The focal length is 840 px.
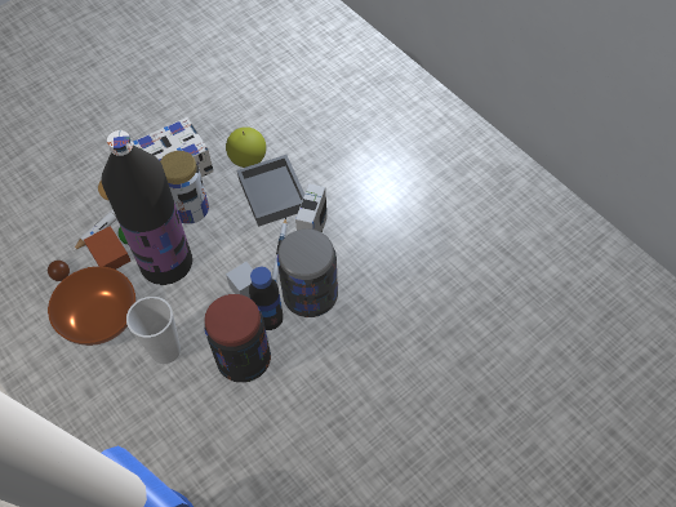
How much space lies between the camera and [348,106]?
5.084ft

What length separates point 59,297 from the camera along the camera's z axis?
1.310 m

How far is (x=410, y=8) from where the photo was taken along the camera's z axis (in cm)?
151.7

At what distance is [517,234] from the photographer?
139.3 centimetres

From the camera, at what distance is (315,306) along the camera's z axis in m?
1.283

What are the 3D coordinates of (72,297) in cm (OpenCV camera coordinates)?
(-42.2, 7.0, 132.8)

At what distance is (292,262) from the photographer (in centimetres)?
122.1

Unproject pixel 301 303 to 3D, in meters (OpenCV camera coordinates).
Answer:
(-0.056, 0.077, 1.277)

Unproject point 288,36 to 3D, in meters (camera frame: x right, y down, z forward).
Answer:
(-0.096, -0.419, 1.647)

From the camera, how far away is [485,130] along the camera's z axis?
1.511 m

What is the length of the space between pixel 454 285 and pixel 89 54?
33.36 inches

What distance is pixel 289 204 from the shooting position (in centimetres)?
140.5

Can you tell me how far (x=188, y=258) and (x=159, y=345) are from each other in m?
0.190

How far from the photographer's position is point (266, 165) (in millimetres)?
1456
